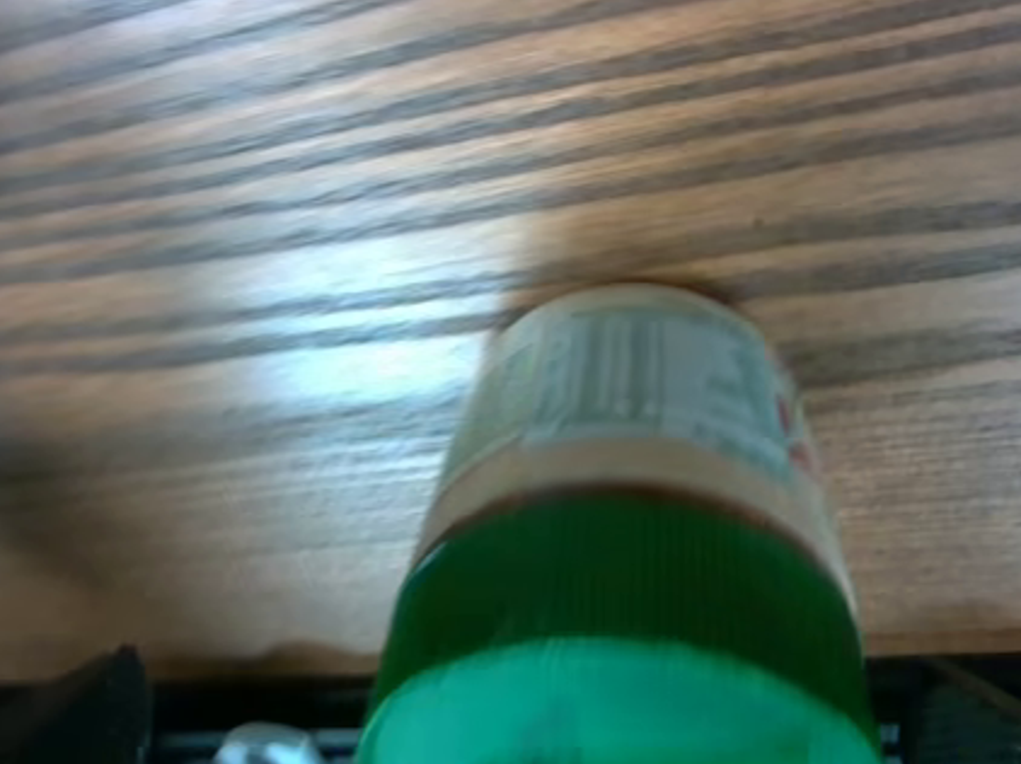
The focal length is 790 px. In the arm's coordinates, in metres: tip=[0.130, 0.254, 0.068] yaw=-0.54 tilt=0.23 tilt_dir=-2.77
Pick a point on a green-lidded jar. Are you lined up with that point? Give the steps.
Green-lidded jar: at (620, 699)
Where the gripper would land: (523, 693)
Gap right in the image ≈ 0.011 m
Gap up in the image ≈ 0.007 m
Image right, in the arm's axes = (cos(yaw), sin(yaw)) = (cos(-0.54), sin(-0.54)) = (0.858, -0.514)
Image up, in the arm's axes = (-sin(yaw), cos(yaw)) = (0.514, 0.858)
Move = gap right · image right + gap up · image up = 0.011 · (0.858, -0.514) + 0.007 · (0.514, 0.858) = (0.013, 0.000) m
Goal = tip + move = (0.130, 0.254) + (0.013, 0.000) = (0.143, 0.254) m
Length of the move = √(0.013² + 0.000²) = 0.013 m
Lined up (within 0.02 m)? 0.013 < 0.02, so yes
